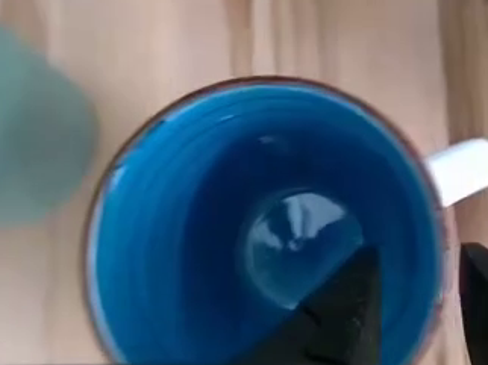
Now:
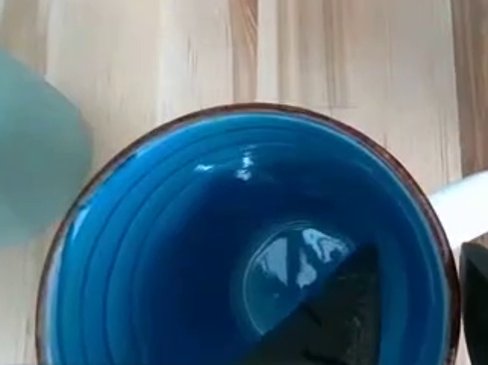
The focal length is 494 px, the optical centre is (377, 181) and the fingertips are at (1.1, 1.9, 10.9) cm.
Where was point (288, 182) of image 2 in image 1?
[293, 151]
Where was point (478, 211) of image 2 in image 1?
[465, 175]
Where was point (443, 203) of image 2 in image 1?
[435, 169]
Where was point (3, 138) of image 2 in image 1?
[20, 118]
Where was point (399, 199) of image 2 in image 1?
[398, 164]
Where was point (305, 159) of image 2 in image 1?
[310, 129]
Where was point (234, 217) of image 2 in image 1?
[242, 186]
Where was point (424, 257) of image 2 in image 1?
[419, 219]
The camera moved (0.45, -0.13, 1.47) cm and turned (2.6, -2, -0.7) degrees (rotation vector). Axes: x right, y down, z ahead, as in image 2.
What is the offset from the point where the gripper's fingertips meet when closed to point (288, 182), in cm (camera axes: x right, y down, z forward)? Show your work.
Match in image 1: (293, 151)
Lens distortion: small
Without the rotation = (293, 151) rotated by (-2.6, 2, 0.7) degrees = (311, 173)
Disparity in x = 311 - 288 = 23 px
Pixels from centre = 311 - 377 = -66 px
Depth = (focal length * move right - pixels from centre * move ahead) / disparity = (494 * 0.45 - (-66) * 1.47) / 23 = (222.3 - (-97.02)) / 23 = 319.32 / 23 = 13.9 cm
Right of the camera = (x - centre x) * depth / focal length = (288 - 377) * 13.9 / 494 = -2.5 cm
Down from the camera = (y - centre y) * depth / focal length = (182 - 181) * 13.9 / 494 = 0.0 cm
Offset = (right, down, depth) - fingertips = (-2.5, 0.0, 13.9) - (1.1, 1.9, 10.9) = (-3.6, -1.9, 3.0) cm
Between the fingers? no
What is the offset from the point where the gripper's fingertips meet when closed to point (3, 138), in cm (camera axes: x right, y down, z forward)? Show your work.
Match in image 1: (20, 118)
Lens distortion: small
Without the rotation = (20, 118) rotated by (-2.6, 2, 0.7) degrees = (48, 138)
Disparity in x = 48 - 3 = 45 px
Pixels from centre = 48 - 377 = -329 px
Depth = (focal length * move right - pixels from centre * move ahead) / disparity = (494 * 0.45 - (-329) * 1.47) / 45 = (222.3 - (-483.63)) / 45 = 705.93 / 45 = 15.7 cm
Right of the camera = (x - centre x) * depth / focal length = (3 - 377) * 15.7 / 494 = -11.9 cm
Down from the camera = (y - centre y) * depth / focal length = (138 - 181) * 15.7 / 494 = -1.4 cm
Offset = (right, down, depth) - fingertips = (-11.9, -1.4, 15.7) - (1.1, 1.9, 10.9) = (-13.0, -3.3, 4.8) cm
Between the fingers? no
